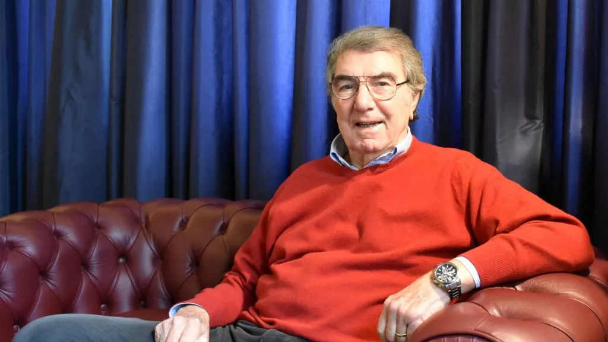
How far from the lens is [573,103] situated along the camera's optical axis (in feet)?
5.48

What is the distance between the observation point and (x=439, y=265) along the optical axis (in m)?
1.23

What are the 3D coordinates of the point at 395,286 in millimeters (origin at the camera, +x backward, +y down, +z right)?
(-1422, 282, 223)

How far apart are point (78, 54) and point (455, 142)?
1586mm

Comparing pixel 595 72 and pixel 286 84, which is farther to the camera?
pixel 286 84

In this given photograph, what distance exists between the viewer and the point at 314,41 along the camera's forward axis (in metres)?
2.01

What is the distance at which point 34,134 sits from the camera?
264 cm

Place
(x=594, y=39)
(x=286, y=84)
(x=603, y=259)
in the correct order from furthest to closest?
(x=286, y=84), (x=594, y=39), (x=603, y=259)

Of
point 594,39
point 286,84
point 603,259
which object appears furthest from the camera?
point 286,84

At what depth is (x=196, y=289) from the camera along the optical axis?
191cm

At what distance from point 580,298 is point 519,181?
2.14ft

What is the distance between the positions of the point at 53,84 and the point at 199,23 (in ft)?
2.38

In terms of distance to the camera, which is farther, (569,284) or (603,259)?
(603,259)

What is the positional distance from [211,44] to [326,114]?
1.84ft

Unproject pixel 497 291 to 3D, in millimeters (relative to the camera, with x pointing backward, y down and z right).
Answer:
(-1130, 233, 376)

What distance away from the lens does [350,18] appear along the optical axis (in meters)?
1.96

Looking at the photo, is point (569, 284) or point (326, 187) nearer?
point (569, 284)

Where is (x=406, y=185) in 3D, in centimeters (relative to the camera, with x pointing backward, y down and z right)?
(-151, 4, 27)

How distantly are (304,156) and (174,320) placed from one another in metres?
0.85

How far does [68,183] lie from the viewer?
2463 millimetres

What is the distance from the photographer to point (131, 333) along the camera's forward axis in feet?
4.46

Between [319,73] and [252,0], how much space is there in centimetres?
39

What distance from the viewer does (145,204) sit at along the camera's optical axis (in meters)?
2.08
